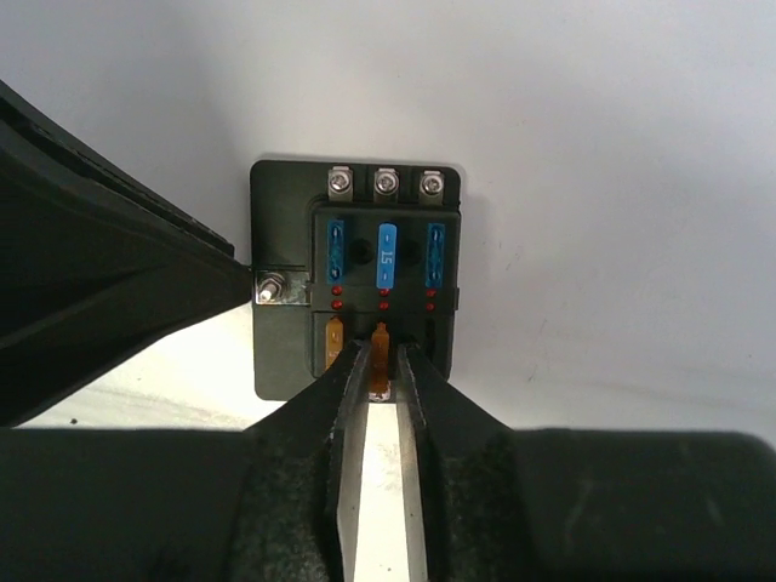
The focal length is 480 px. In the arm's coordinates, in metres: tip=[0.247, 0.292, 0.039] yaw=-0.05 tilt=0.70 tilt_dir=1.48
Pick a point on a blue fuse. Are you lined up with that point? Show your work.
Blue fuse: at (386, 235)
Spot straight below the gripper: (373, 350)
Error right in the picture ≈ 0.004 m
Error up in the picture ≈ 0.036 m
Picture right, in the arm's axes = (cos(yaw), sin(yaw)) = (cos(-0.05), sin(-0.05)) = (0.999, -0.050)
Picture up, in the arm's axes = (-sin(yaw), cos(yaw)) = (0.050, 0.999)
Move = error right × picture right + error up × picture up = 0.004 × (0.999, -0.050) + 0.036 × (0.050, 0.999) = (0.006, 0.036) m
Target = tip + move = (0.247, 0.292) + (0.006, 0.036) = (0.253, 0.328) m
Length of the move = √(0.006² + 0.036²) = 0.036 m
Lined up (within 0.02 m)? 0.036 ≥ 0.02, so no
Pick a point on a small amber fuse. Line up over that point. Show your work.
Small amber fuse: at (381, 340)
Spot straight below the gripper: (373, 350)
Error right in the picture ≈ 0.003 m
Error up in the picture ≈ 0.003 m
Picture right, in the arm's axes = (cos(yaw), sin(yaw)) = (cos(-0.05), sin(-0.05)) = (0.999, -0.050)
Picture up, in the arm's axes = (-sin(yaw), cos(yaw)) = (0.050, 0.999)
Move = error right × picture right + error up × picture up = 0.003 × (0.999, -0.050) + 0.003 × (0.050, 0.999) = (0.003, 0.003) m
Target = tip + move = (0.247, 0.292) + (0.003, 0.003) = (0.250, 0.295) m
Length of the move = √(0.003² + 0.003²) = 0.004 m
Lined up before moving (within 0.02 m)? 0.004 < 0.02, so yes
